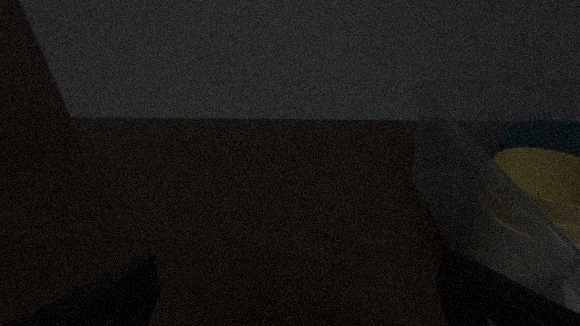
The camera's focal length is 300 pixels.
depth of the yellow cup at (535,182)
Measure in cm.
24.0
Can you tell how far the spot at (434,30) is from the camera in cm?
50.4
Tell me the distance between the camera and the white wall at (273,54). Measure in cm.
54.4
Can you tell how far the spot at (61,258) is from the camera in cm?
30.5
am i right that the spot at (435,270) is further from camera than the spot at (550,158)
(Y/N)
Y
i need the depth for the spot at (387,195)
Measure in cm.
39.2
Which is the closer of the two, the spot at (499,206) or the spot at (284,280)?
spot at (499,206)
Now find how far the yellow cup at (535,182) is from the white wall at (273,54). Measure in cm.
44.1
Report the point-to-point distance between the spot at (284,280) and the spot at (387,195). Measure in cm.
18.8
